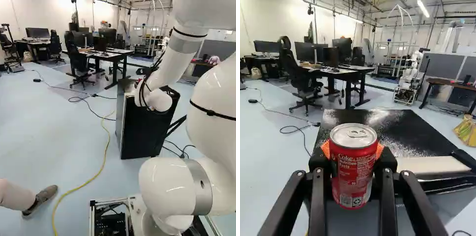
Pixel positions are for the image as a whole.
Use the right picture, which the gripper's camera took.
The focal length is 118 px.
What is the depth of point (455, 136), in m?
1.91
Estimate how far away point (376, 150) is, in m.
0.14
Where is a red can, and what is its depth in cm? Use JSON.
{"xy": [353, 170], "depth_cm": 12.9}
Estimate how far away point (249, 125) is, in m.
1.79
